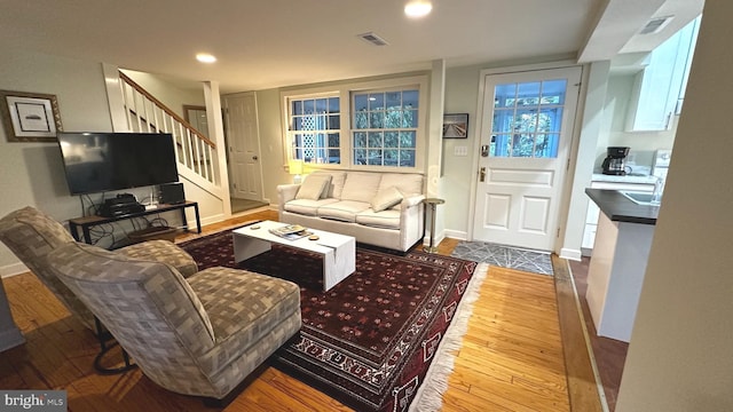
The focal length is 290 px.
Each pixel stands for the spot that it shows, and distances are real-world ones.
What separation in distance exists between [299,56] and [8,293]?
3.40m

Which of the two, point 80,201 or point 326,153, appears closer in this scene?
point 80,201

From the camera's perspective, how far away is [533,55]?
3129 millimetres

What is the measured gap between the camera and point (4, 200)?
9.34 feet

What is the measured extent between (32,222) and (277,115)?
4009 millimetres

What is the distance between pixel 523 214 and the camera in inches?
138

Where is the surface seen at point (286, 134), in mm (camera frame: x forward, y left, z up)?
(5141, 1400, 1259)

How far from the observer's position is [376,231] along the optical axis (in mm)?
3412

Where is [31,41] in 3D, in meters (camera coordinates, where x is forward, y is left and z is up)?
(2.62, 3.00, 1.47)

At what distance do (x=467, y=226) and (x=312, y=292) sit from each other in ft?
7.43

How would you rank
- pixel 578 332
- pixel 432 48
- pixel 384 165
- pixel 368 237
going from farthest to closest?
pixel 384 165, pixel 368 237, pixel 432 48, pixel 578 332

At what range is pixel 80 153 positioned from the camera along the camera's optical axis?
309cm

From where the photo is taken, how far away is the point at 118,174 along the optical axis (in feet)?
11.1

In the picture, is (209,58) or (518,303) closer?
(518,303)

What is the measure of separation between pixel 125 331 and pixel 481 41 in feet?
10.6

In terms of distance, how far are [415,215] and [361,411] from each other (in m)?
2.27

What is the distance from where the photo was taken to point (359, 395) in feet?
4.98

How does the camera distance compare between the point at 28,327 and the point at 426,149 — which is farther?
the point at 426,149

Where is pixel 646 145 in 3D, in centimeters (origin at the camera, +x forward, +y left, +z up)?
(325, -312, 67)

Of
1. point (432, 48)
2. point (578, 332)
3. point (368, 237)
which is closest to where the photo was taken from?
point (578, 332)

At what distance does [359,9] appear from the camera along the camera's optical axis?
6.57 ft

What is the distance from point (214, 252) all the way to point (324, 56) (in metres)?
2.52

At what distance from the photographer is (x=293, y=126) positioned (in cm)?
513
